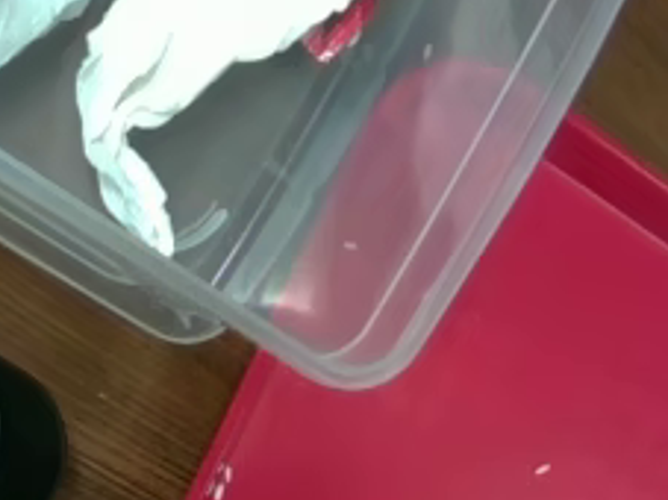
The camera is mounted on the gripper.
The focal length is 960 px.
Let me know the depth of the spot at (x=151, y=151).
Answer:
0.298 m
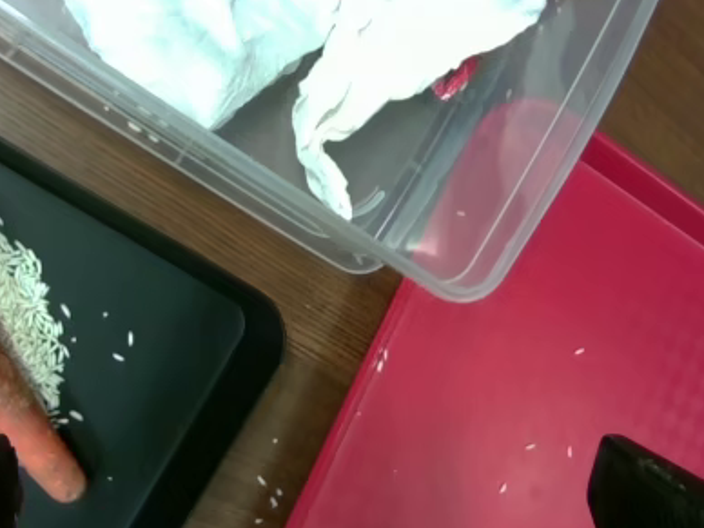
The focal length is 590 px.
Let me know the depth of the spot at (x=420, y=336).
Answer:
0.330 m
